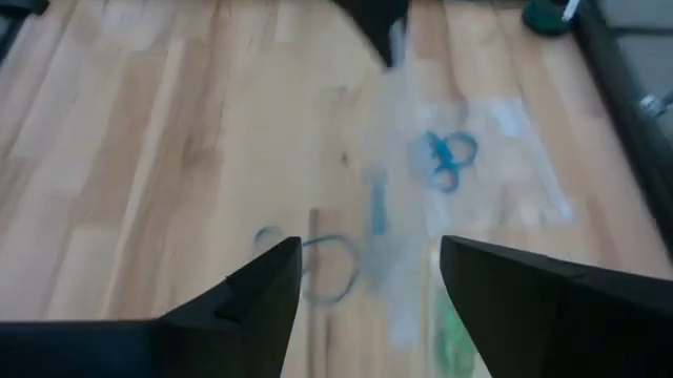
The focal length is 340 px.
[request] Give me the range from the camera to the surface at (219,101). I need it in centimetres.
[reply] 38.5 centimetres.
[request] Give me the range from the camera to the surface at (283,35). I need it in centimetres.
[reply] 43.3 centimetres.
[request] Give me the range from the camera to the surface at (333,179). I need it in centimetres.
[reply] 35.1 centimetres.
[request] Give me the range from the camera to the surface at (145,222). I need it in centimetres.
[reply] 32.2 centimetres.
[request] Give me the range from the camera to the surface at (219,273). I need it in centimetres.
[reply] 30.6 centimetres.
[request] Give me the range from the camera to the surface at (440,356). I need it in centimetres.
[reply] 28.5 centimetres.
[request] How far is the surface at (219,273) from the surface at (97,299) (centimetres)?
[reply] 10.4 centimetres.
